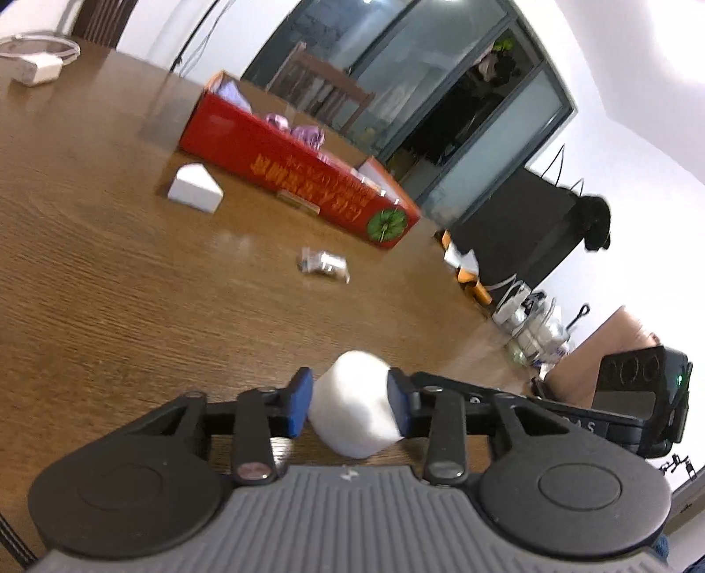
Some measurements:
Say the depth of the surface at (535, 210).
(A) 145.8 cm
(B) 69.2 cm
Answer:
B
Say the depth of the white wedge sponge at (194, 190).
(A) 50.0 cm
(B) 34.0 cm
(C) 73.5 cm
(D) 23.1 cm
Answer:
D
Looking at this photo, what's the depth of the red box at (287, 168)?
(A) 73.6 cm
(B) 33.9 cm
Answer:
B
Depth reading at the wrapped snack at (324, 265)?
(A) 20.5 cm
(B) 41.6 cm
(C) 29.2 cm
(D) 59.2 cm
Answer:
C
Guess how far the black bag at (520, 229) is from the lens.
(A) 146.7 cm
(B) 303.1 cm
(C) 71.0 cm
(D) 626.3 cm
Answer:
C
